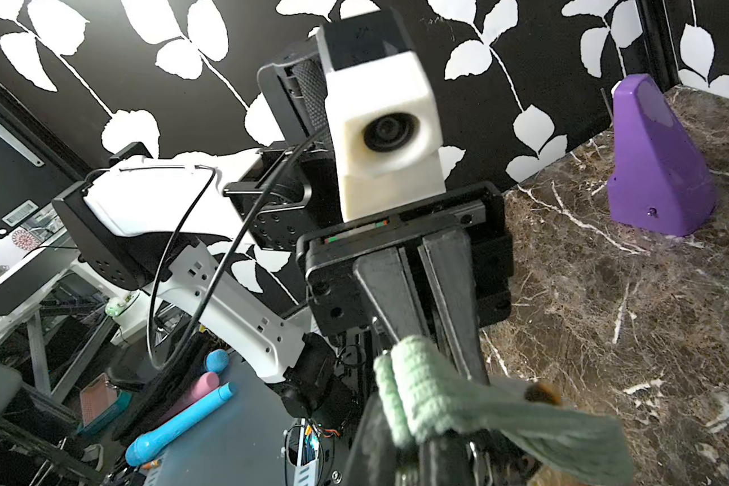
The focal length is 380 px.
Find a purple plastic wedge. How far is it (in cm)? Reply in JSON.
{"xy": [657, 169], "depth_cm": 46.7}
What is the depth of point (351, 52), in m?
0.121
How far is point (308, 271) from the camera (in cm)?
16.3
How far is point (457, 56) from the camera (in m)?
0.696
